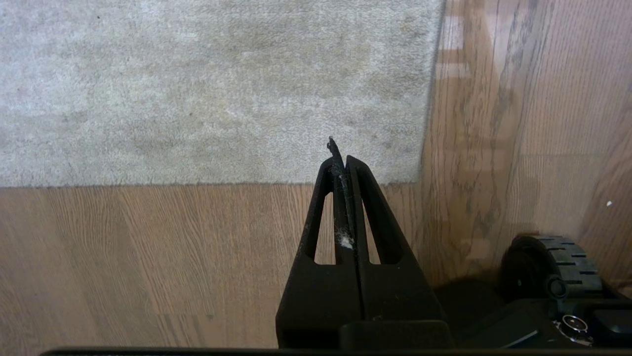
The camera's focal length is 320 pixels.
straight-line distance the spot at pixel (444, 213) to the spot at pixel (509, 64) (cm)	23.8
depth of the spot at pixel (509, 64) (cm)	43.5
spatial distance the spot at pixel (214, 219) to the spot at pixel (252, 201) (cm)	7.6
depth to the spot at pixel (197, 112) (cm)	46.3
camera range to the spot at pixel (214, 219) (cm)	54.1
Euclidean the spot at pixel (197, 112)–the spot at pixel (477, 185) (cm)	44.2
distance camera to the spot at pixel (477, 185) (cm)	50.7
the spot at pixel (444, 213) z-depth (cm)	52.9
